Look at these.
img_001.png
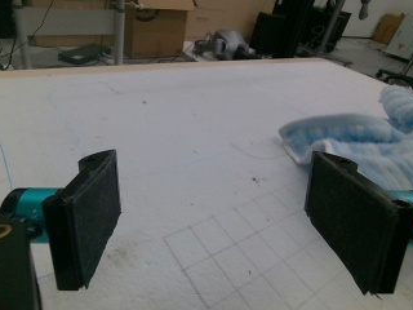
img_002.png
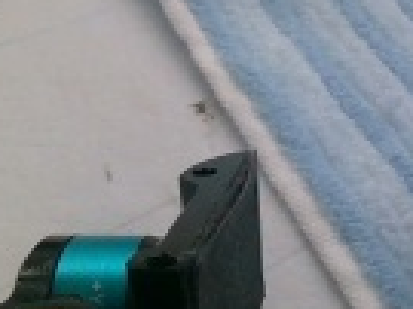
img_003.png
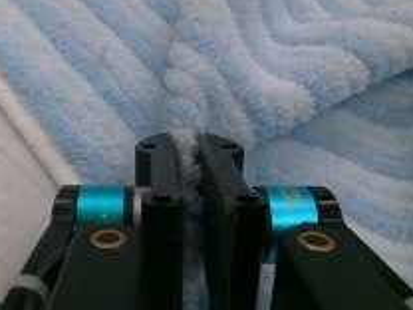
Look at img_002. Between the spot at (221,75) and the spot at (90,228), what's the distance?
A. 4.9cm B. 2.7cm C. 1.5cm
A.

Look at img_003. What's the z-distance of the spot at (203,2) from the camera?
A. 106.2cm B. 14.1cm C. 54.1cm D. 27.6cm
B.

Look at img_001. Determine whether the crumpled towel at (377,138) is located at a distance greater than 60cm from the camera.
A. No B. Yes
A.

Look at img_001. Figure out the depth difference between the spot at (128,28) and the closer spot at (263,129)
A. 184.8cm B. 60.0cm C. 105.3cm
A.

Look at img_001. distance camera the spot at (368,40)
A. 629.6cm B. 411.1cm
B.

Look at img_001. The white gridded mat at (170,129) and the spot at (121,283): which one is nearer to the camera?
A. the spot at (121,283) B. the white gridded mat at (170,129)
A.

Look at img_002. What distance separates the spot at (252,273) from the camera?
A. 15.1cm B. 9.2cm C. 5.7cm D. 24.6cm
B.

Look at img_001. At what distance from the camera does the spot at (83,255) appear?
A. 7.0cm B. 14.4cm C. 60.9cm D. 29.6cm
A.

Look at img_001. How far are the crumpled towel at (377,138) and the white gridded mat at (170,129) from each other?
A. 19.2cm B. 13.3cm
A.

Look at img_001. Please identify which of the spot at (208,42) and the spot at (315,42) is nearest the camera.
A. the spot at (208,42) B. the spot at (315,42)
A.

